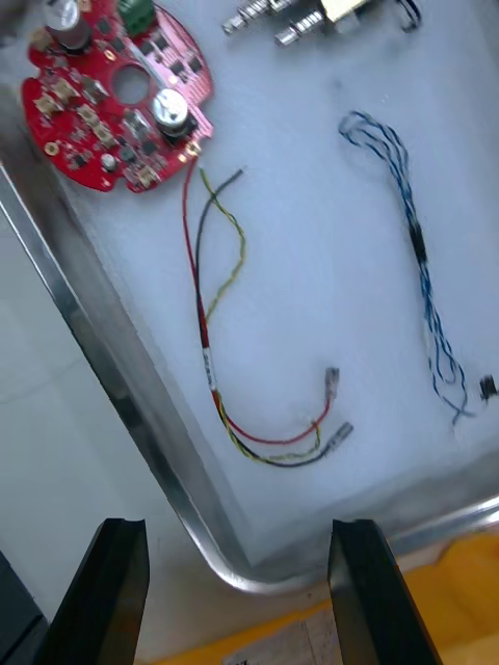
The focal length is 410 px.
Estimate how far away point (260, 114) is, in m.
0.202
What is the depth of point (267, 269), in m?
0.215
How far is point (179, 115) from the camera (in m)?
0.184
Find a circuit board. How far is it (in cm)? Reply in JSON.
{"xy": [77, 114], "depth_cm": 19.7}
